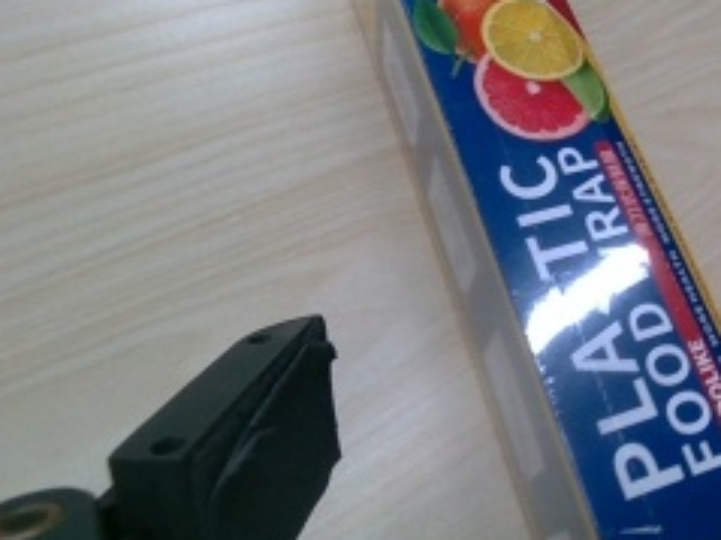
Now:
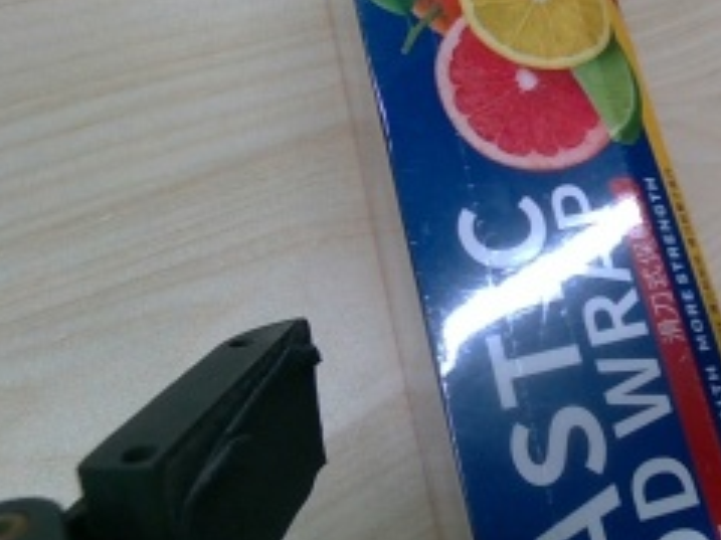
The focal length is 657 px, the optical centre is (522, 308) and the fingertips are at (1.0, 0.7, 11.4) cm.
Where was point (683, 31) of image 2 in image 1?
[635, 69]
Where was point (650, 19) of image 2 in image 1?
[610, 63]
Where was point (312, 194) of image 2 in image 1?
[378, 195]
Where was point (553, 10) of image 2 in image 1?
[545, 45]
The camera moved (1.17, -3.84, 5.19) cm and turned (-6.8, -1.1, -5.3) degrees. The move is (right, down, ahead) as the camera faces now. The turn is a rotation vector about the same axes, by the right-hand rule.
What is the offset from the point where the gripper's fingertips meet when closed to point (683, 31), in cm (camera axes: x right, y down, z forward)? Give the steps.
Same point in image 1: (635, 69)
Lens distortion: small
With the camera's turn undone = (635, 69) rotated by (6.8, 1.1, 5.3) degrees = (681, -12)
Parallax in y = -12 - 31 = -43 px
Pixels from centre = -12 - 308 = -320 px
Depth = (focal length * move down - pixels from centre * move ahead) / parallax = (657 * (-3.84) - (-320) * 5.19) / (-43) = (-2522.88 - (-1660.8)) / (-43) = -862.08 / (-43) = 20.0 cm
Right of the camera = (x - centre x) * depth / focal length = (683 - 522) * 20.0 / 657 = 4.9 cm
Down from the camera = (y - centre y) * depth / focal length = (31 - 308) * 20.0 / 657 = -8.4 cm
Offset = (right, down, depth) - fingertips = (4.9, -8.4, 20.0) - (1.0, 0.7, 11.4) = (3.9, -9.1, 8.6) cm
Between the fingers? no
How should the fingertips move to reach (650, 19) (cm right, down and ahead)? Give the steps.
Same point in image 1: (610, 63)
Lens distortion: small
With the camera's turn undone = (610, 63) rotated by (6.8, 1.1, 5.3) degrees = (655, -21)
Parallax in y = -21 - 19 = -40 px
Pixels from centre = -21 - 308 = -329 px
Depth = (focal length * move down - pixels from centre * move ahead) / parallax = (657 * (-3.84) - (-329) * 5.19) / (-40) = (-2522.88 - (-1707.51)) / (-40) = -815.37 / (-40) = 20.4 cm
Right of the camera = (x - centre x) * depth / focal length = (650 - 522) * 20.4 / 657 = 4.0 cm
Down from the camera = (y - centre y) * depth / focal length = (19 - 308) * 20.4 / 657 = -9.0 cm
Offset = (right, down, depth) - fingertips = (4.0, -9.0, 20.4) - (1.0, 0.7, 11.4) = (3.0, -9.7, 9.0) cm
Between the fingers? no
